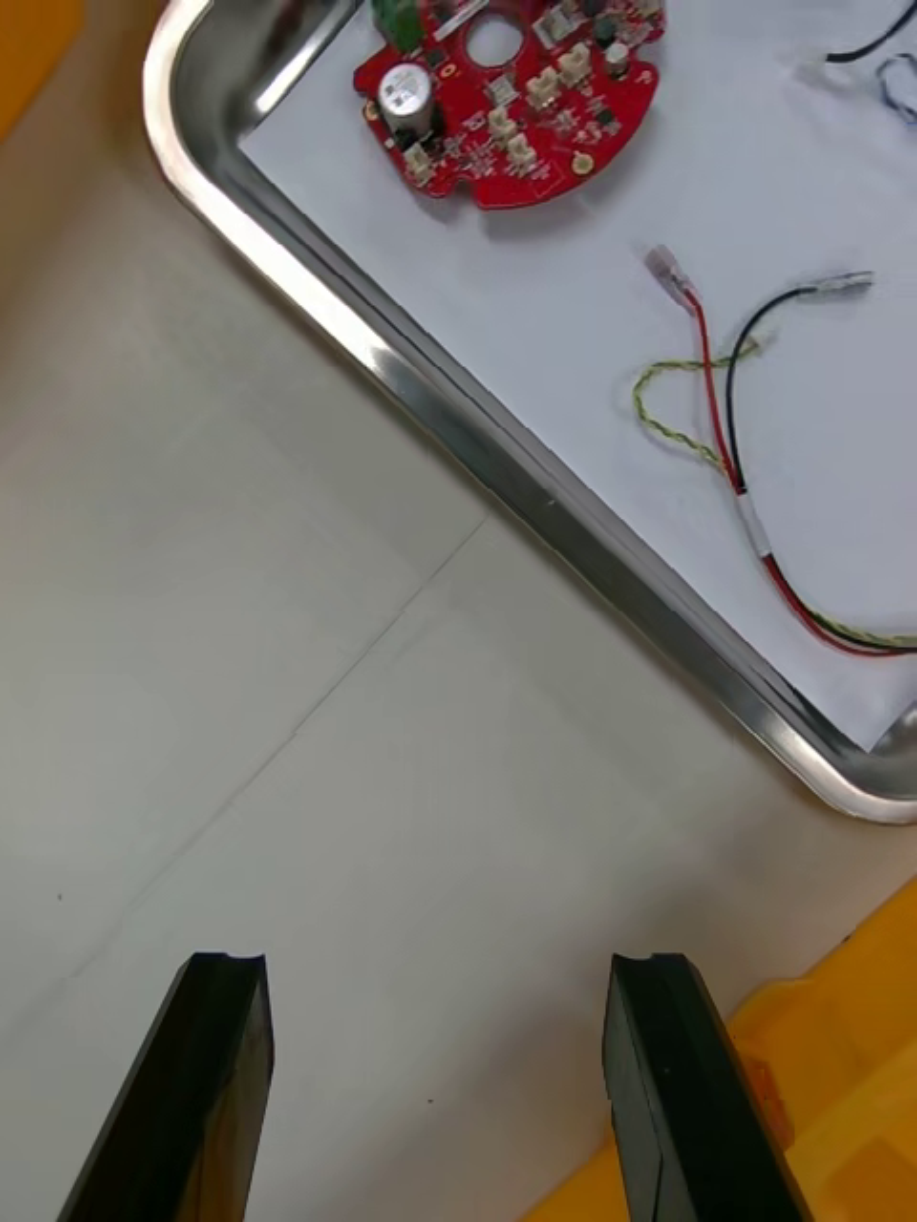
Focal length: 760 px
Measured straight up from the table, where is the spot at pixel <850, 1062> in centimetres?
4.9cm

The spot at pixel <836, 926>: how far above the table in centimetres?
0.0cm

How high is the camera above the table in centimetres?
26.3cm

